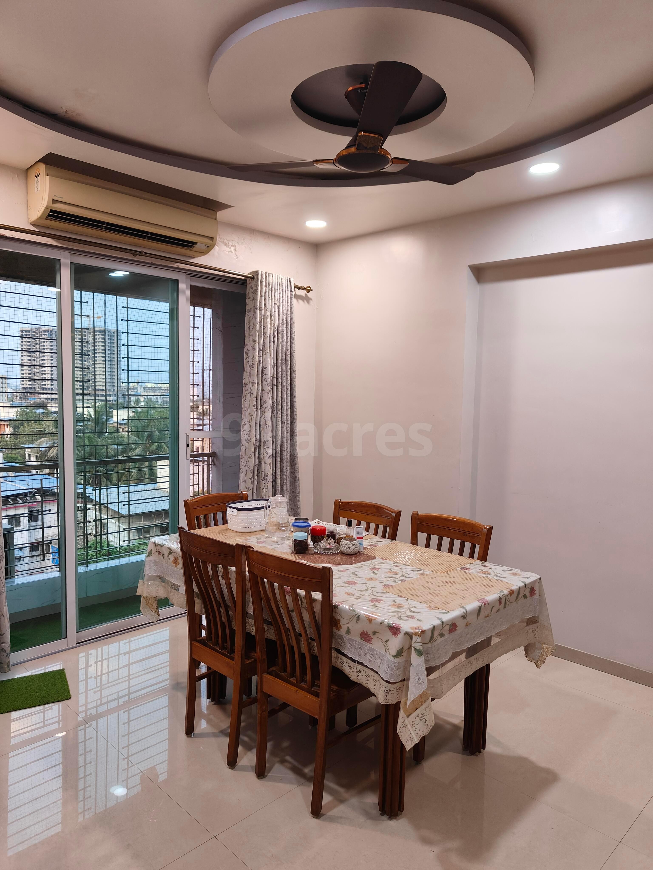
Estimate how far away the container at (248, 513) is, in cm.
334.6
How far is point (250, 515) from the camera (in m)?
3.28
